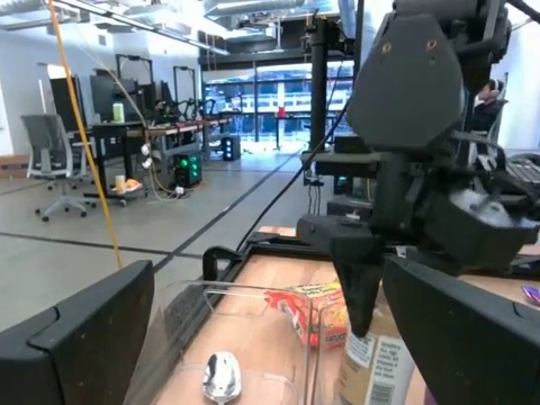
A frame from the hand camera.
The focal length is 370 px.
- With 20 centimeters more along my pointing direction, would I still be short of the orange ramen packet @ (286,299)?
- Yes
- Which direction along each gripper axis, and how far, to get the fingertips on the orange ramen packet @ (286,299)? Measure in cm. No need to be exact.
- 6 centimeters to the right, then 23 centimeters down, then 33 centimeters forward
